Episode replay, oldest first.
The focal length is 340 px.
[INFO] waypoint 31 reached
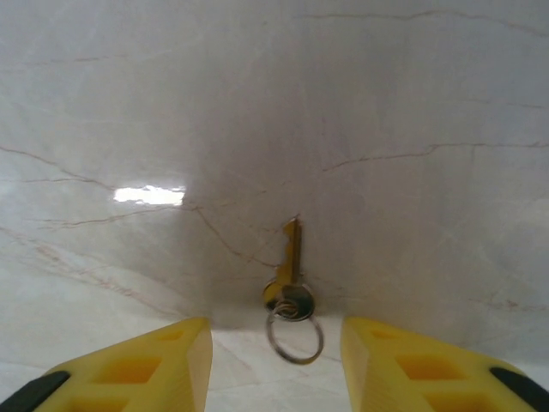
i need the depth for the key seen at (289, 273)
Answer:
8.3 centimeters
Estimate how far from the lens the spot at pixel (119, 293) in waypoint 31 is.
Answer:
9.6 centimeters
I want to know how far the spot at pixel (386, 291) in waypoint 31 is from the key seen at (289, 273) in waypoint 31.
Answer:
2.4 centimeters
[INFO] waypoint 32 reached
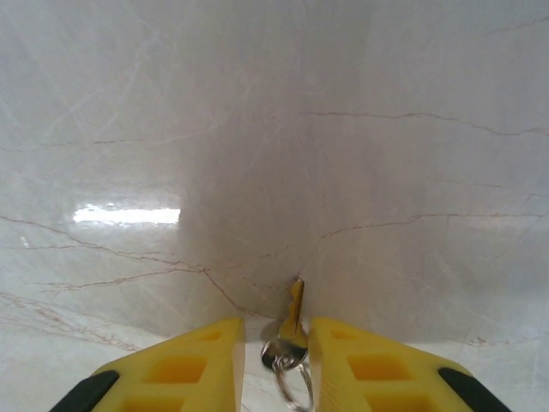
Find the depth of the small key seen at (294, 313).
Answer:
8.9 centimeters
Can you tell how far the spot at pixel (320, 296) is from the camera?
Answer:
8.7 centimeters
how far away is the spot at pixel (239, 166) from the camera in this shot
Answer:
7.2 centimeters
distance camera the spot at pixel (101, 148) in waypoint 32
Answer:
7.2 centimeters
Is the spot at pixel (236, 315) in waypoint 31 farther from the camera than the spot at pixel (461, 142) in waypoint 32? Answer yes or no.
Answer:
Yes
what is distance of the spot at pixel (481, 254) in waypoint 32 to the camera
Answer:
8.0 centimeters
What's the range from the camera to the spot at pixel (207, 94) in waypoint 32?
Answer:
6.6 centimeters
